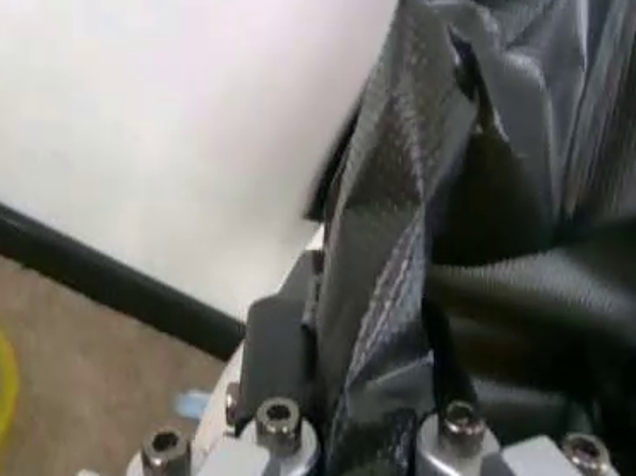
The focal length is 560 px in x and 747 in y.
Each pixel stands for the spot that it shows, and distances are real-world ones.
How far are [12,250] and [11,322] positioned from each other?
55 mm

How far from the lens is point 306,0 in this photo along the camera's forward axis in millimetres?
406

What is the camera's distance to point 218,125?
1.517ft

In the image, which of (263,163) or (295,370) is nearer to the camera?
(295,370)

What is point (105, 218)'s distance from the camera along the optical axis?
514 millimetres

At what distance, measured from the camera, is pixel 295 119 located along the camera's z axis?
46.0cm

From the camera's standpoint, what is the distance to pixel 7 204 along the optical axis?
0.502 metres

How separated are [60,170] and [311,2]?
24.8 centimetres

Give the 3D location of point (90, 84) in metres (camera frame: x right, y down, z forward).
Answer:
(-0.181, -0.091, 0.436)

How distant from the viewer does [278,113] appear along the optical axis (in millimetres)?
457

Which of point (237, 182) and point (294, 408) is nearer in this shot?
point (294, 408)

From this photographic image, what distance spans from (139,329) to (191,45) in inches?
10.20

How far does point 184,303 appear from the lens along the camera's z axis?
576mm

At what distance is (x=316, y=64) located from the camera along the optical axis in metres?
0.433

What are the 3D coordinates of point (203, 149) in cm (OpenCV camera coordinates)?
(-9.9, -5.6, 47.5)

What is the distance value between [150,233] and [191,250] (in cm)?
4.1

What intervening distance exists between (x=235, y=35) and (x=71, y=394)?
0.979ft

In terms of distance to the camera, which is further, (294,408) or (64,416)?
(64,416)

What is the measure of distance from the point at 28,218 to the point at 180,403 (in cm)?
20.2

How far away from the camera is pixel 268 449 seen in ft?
0.298

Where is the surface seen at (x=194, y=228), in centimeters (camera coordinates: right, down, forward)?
(-11.8, -0.6, 52.4)
